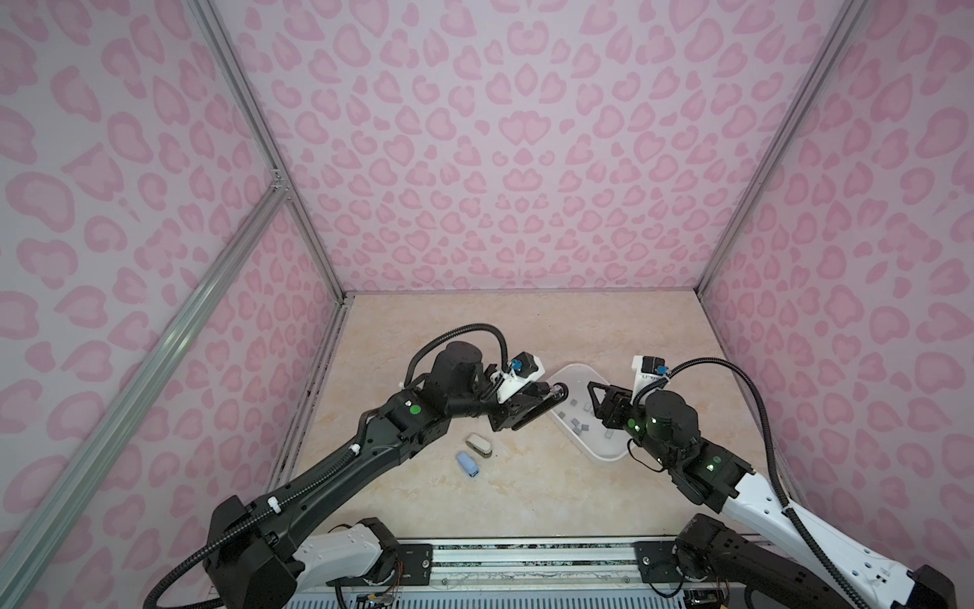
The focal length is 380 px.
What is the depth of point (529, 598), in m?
0.71
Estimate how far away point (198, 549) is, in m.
0.70
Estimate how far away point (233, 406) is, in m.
0.80
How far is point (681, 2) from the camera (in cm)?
72.1
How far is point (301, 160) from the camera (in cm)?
93.1
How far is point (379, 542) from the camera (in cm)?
63.9
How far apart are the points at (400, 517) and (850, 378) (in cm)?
96.7
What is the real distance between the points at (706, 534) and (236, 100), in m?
1.24
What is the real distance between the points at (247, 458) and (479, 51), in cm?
100.6
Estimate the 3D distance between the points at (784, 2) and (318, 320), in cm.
132.4
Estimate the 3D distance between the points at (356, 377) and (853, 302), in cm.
114.8
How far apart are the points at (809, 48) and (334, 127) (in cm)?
101.8
